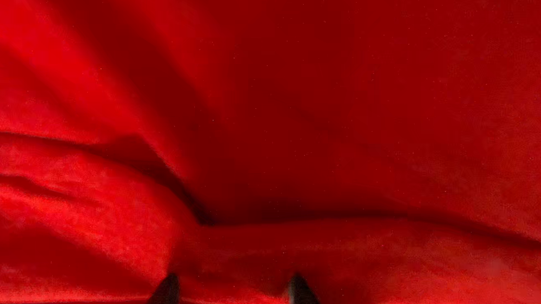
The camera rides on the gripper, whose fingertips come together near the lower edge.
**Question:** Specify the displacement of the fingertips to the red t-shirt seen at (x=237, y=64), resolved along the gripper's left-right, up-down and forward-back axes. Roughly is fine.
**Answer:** right: 0 cm; up: 7 cm; forward: 2 cm

